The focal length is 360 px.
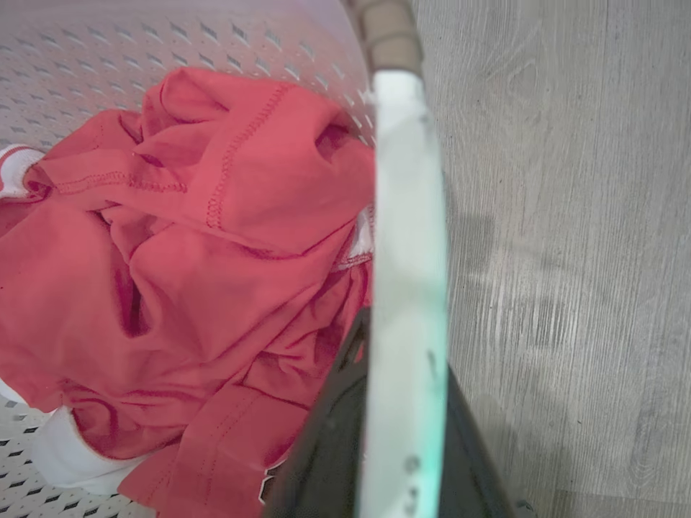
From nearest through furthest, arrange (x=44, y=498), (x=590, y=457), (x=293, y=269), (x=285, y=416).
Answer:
(x=293, y=269) < (x=285, y=416) < (x=44, y=498) < (x=590, y=457)

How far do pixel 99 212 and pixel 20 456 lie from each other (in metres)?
0.132

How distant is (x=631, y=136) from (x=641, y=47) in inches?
3.50

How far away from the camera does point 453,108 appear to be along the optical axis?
0.340m

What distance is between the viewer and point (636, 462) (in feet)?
0.944

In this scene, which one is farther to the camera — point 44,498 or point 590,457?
point 590,457

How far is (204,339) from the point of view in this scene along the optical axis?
0.151 m

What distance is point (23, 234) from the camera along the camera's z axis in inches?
6.82

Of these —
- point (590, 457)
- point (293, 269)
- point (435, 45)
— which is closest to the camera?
point (293, 269)

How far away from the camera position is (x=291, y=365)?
0.158 meters

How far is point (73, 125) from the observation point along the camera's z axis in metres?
0.180

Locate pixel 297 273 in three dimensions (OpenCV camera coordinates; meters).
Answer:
(-0.018, 0.005, 0.135)

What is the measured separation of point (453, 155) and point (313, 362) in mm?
264

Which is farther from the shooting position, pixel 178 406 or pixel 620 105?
pixel 620 105

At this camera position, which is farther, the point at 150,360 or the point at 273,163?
the point at 150,360

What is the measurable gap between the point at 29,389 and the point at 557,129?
43.1 cm

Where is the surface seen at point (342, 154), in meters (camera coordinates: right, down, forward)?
(-0.001, -0.036, 0.124)

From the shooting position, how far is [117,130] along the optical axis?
162mm

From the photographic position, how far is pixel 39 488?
183 millimetres

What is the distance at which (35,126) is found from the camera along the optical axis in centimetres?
18.3

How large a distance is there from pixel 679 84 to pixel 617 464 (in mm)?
359

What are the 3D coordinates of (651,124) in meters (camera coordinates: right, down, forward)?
(0.285, -0.127, 0.296)

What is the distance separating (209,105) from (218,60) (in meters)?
0.017
